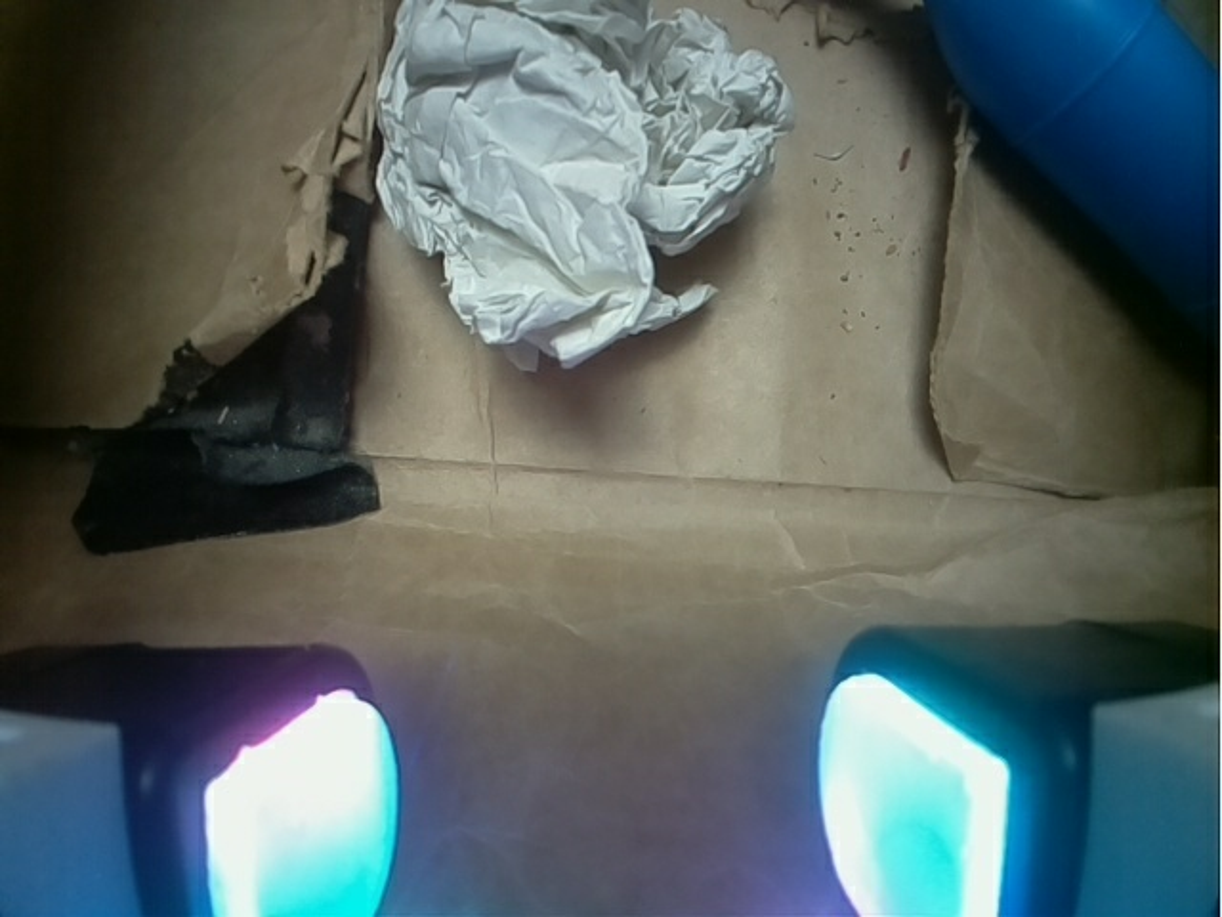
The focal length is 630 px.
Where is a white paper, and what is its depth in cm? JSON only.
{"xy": [566, 167], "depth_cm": 7.9}
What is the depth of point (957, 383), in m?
0.108
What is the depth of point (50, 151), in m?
0.104
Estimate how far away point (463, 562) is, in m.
0.108
